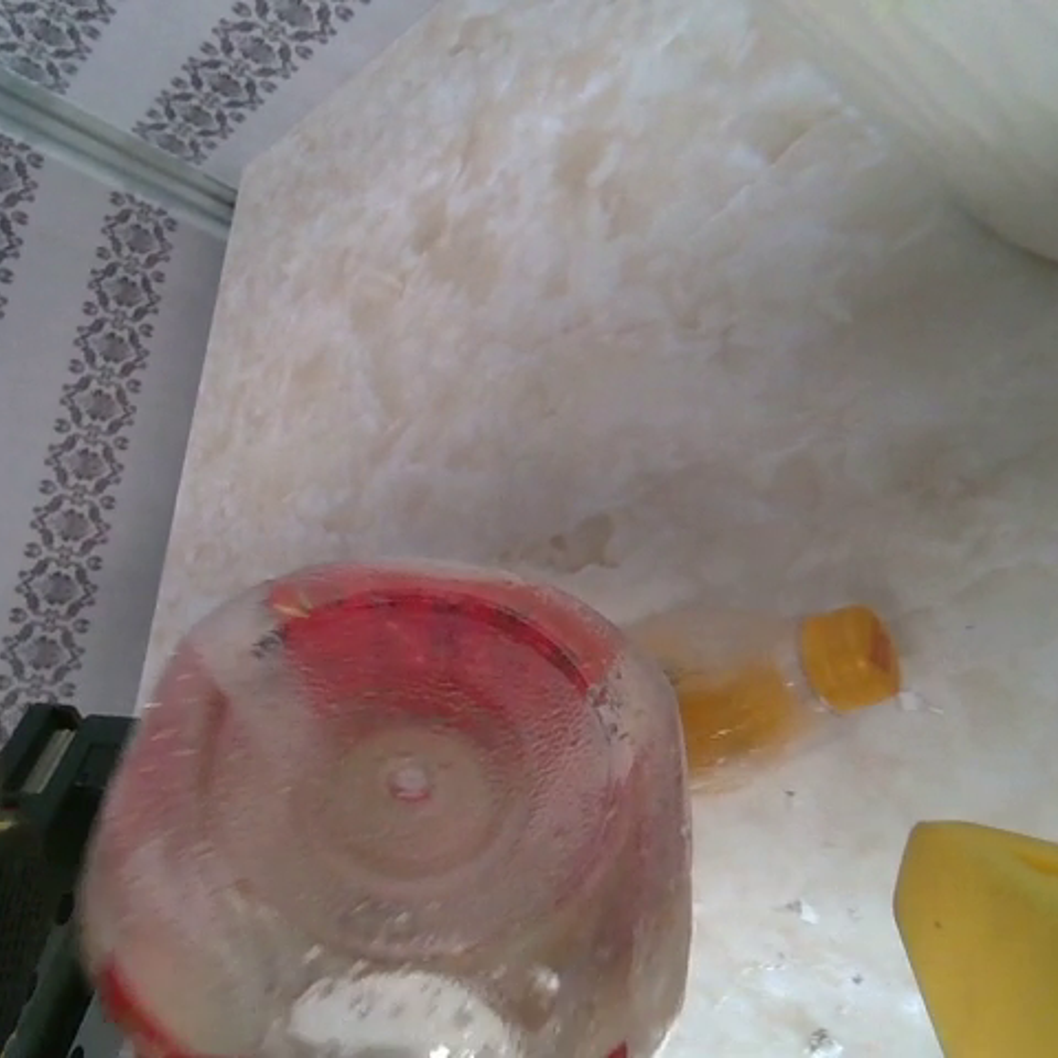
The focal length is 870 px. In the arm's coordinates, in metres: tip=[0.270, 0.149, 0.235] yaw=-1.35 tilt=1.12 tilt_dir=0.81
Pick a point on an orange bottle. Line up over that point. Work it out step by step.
Orange bottle: pixel (765, 695)
Going straight down, the gripper lands at: (534, 867)
Error right in the image ≈ -0.084 m (measured parallel to the ground, though from here the point appears right of the landing spot)
Error up in the image ≈ 0.062 m
Image right, in the arm's axes = (cos(yaw), sin(yaw)) = (cos(-1.35), sin(-1.35)) = (0.219, -0.976)
Image up, in the arm's axes = (-sin(yaw), cos(yaw)) = (0.976, 0.219)
Move = error right * image right + error up * image up = -0.084 * (0.219, -0.976) + 0.062 * (0.976, 0.219) = (0.042, 0.096) m
Goal = tip + move = (0.270, 0.149) + (0.042, 0.096) = (0.312, 0.245) m
Length of the move = sqrt(0.042^2 + 0.096^2) = 0.105 m
Lined up already (within 0.02 m)? 0.105 >= 0.02, so no
